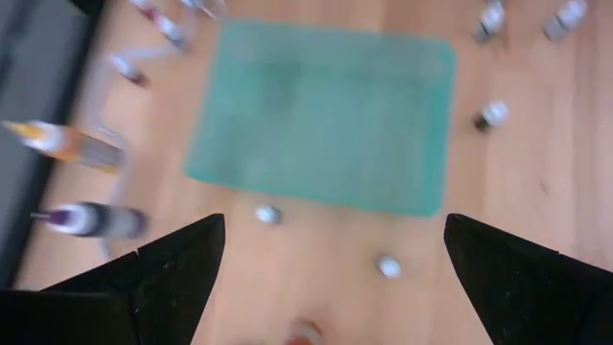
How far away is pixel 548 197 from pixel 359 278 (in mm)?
230

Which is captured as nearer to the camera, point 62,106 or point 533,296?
point 533,296

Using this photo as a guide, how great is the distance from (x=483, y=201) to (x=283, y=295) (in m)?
0.248

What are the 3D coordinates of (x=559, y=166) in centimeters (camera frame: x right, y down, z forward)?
(28.6, -1.1, 35.0)

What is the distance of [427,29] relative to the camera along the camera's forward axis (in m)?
0.394

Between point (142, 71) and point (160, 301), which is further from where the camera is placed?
point (142, 71)

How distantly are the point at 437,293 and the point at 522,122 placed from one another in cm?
22.4

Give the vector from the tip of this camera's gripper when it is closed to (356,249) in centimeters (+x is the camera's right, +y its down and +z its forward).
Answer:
(4.3, 6.3, 23.7)

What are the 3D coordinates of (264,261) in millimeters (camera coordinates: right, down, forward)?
(-50, 96, 351)

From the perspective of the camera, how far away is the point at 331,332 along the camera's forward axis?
1.087 ft

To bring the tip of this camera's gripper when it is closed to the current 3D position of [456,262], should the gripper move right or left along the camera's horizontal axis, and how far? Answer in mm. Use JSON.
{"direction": "right", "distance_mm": 37}

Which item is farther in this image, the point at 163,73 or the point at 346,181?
the point at 163,73

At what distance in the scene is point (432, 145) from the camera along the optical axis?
1.194ft

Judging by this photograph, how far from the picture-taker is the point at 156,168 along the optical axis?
1.252 feet

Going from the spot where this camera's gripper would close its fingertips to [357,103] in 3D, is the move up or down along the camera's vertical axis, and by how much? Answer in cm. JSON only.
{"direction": "up", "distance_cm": 10.9}

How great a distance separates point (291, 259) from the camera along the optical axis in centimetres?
34.9

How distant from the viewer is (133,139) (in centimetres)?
39.1

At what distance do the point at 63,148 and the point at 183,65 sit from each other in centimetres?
17.3

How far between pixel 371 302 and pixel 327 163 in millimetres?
162

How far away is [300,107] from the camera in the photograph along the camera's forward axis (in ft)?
1.260

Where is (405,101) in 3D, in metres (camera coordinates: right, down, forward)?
(0.117, -0.091, 0.377)

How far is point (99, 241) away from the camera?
14.47 inches

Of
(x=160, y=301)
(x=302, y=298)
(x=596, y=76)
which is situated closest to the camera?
(x=160, y=301)

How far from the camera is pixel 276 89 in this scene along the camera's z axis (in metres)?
0.391

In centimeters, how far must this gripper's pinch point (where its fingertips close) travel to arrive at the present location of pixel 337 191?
25.2

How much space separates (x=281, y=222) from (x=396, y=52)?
25.6 centimetres

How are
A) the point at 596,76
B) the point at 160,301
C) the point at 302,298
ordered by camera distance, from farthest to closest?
the point at 596,76 → the point at 302,298 → the point at 160,301
